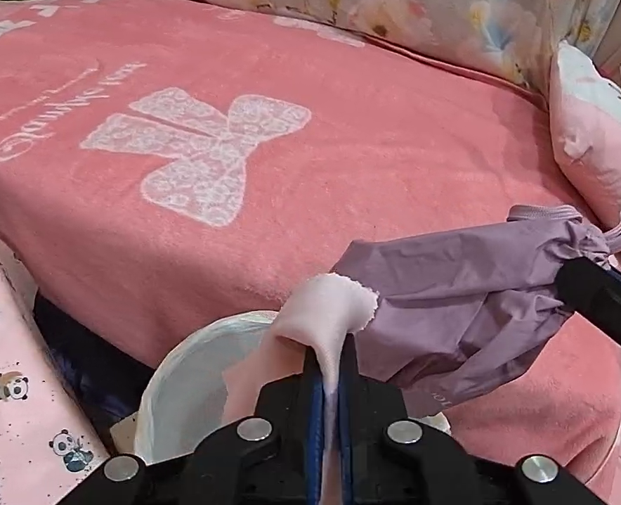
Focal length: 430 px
### closest to cam between the white plastic-lined trash bin at (186,380) and the surface at (55,13)?
Of the white plastic-lined trash bin at (186,380) and the surface at (55,13), nearest the camera position is the white plastic-lined trash bin at (186,380).

### Say how much deeper the surface at (619,162) sits than the surface at (336,363).
Measured from the camera, the surface at (619,162) sits behind the surface at (336,363) by 37.2 cm.

### How far apart are the surface at (310,175) and the white plastic-lined trash bin at (186,380) in real space, point to point?
As the crow flies, the surface at (310,175) to the white plastic-lined trash bin at (186,380) is 25.6 cm.

### How far from the surface at (55,13) is the surface at (362,478)?
Between the surface at (362,478) and the surface at (55,13), the distance is 98.3 cm.

### Estimate the distance that separates the surface at (619,162) and the surface at (331,401).
Measured in 3D, the distance from the surface at (619,162) to the surface at (331,401) is 58.9 cm.

